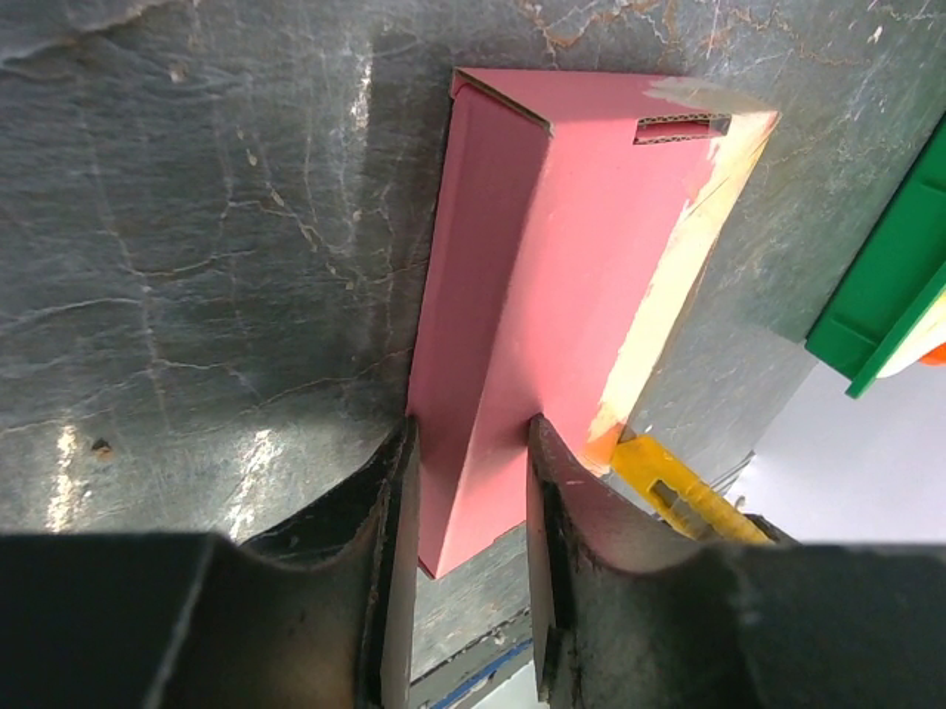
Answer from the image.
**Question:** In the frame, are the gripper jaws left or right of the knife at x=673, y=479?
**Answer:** left

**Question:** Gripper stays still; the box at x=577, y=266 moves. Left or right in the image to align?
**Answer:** left

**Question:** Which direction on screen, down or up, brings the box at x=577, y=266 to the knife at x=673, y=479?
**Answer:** down

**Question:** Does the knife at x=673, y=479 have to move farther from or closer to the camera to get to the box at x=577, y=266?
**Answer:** closer

